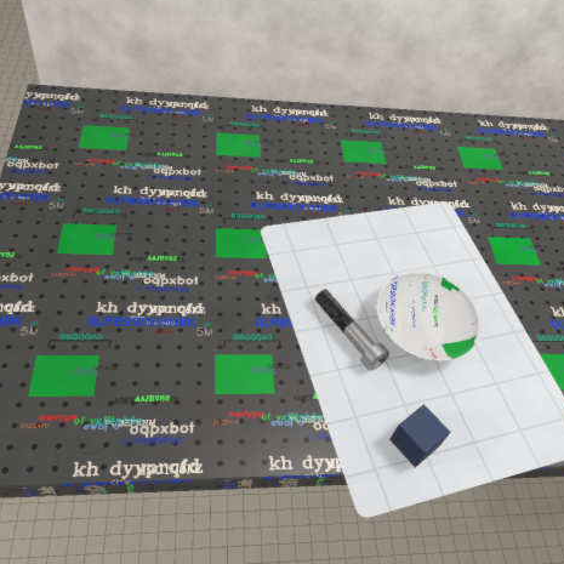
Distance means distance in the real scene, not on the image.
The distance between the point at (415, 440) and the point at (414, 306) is 19.1 centimetres.
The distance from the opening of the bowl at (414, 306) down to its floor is 2.7 centimetres.
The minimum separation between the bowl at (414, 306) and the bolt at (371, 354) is 1.0 centimetres.
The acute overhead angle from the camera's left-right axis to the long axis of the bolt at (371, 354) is 54 degrees.
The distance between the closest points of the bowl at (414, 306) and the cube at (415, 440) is 5.8 centimetres.
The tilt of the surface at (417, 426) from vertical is 90 degrees.
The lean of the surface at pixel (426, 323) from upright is 90 degrees.
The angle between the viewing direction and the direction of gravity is 37 degrees.
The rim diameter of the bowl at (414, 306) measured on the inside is 11.8 centimetres.
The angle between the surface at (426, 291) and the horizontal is 38 degrees.
